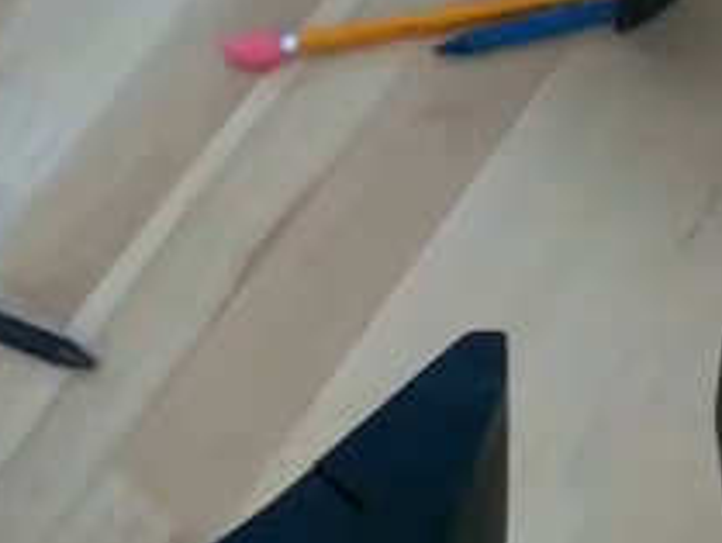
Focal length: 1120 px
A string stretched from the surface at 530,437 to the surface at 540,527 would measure 2.8 cm.
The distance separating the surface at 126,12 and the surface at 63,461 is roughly 17.8 cm.
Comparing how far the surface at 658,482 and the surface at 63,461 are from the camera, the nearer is the surface at 658,482.
